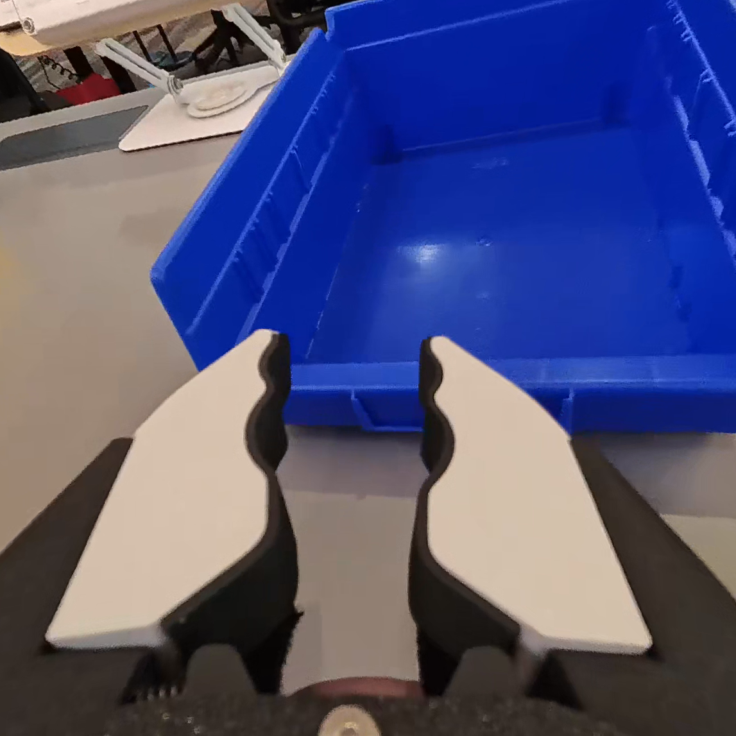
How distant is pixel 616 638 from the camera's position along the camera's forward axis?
62 mm

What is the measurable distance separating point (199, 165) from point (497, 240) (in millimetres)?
333

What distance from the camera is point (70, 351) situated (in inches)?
13.78

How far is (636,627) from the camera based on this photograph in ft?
0.21

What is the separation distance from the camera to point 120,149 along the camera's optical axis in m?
0.58

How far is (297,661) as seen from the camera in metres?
0.18

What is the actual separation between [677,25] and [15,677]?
14.20 inches

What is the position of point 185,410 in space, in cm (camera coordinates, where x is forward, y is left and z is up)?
(9.7, 3.5, -0.9)

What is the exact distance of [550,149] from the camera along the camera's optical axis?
1.195 ft

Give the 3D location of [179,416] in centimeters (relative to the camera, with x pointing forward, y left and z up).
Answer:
(9.5, 3.5, -1.0)

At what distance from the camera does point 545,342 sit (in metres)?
0.25

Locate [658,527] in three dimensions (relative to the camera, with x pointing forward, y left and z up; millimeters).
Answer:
(77, -43, -24)

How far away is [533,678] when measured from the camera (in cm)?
6.4

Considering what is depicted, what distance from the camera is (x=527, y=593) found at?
0.07m
